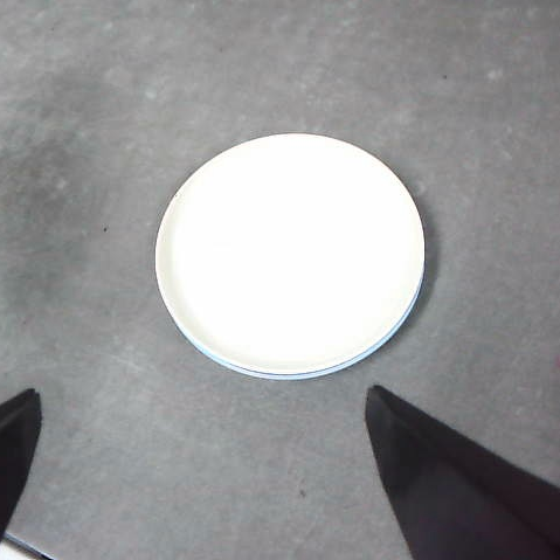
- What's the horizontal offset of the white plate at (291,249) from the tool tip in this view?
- Roughly 7.2 centimeters right for the white plate.
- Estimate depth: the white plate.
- Depth: 43.3 centimeters.
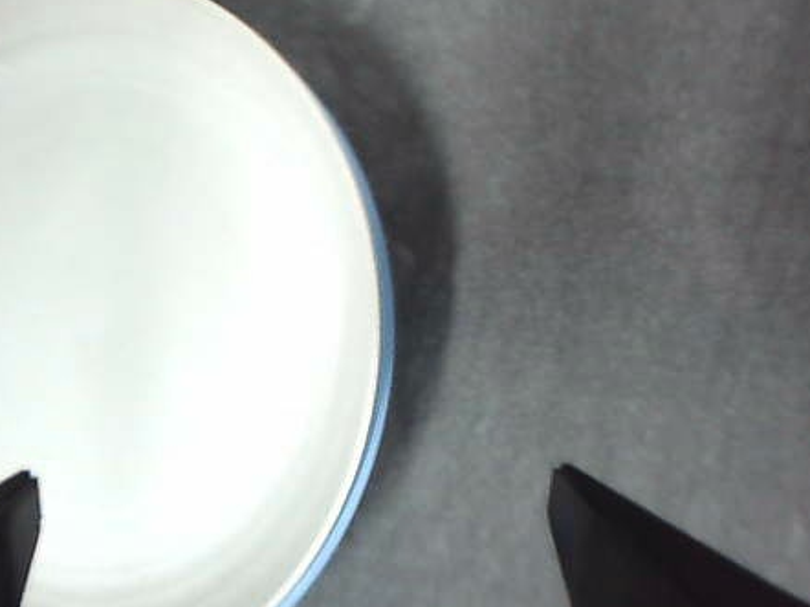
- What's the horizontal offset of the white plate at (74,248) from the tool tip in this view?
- Roughly 7.3 centimeters left for the white plate.
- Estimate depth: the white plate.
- Depth: 26.9 centimeters.
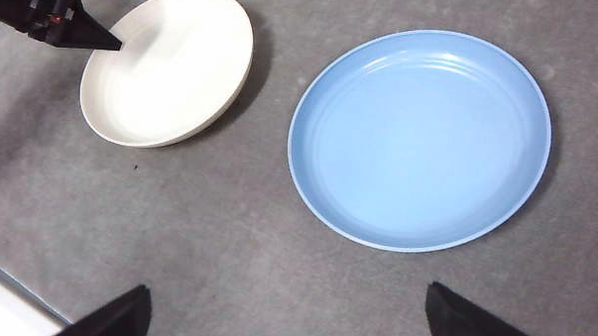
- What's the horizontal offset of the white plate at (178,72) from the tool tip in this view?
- Roughly 12.0 centimeters left for the white plate at (178,72).
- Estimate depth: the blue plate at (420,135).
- Depth: 37.3 centimeters.
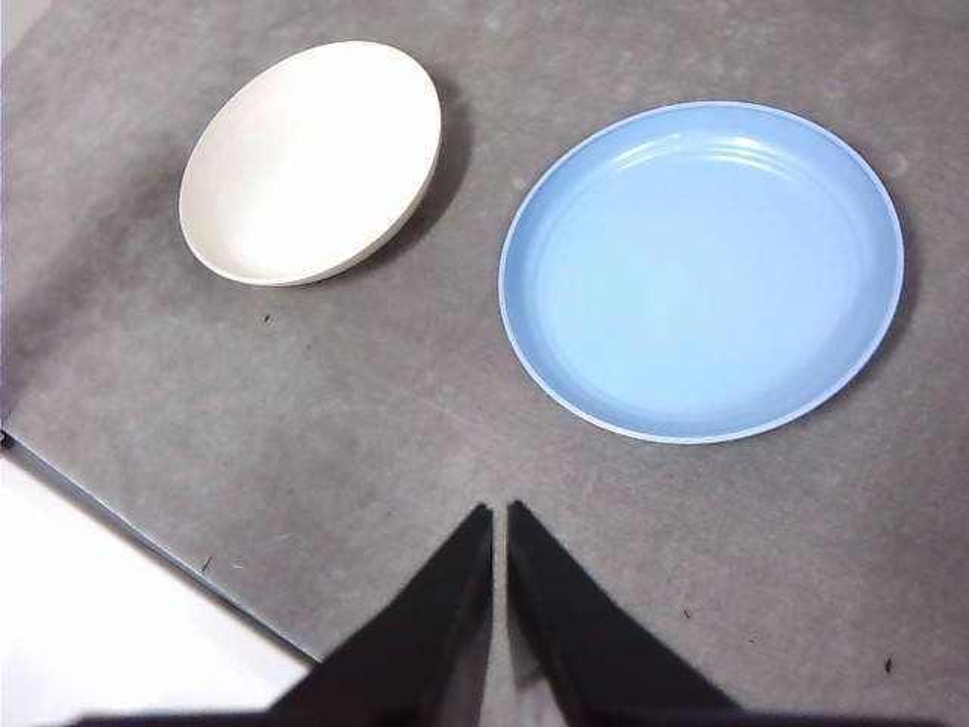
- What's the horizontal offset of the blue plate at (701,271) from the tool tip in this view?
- Roughly 11.1 centimeters right for the blue plate at (701,271).
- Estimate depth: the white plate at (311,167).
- Depth: 49.3 centimeters.
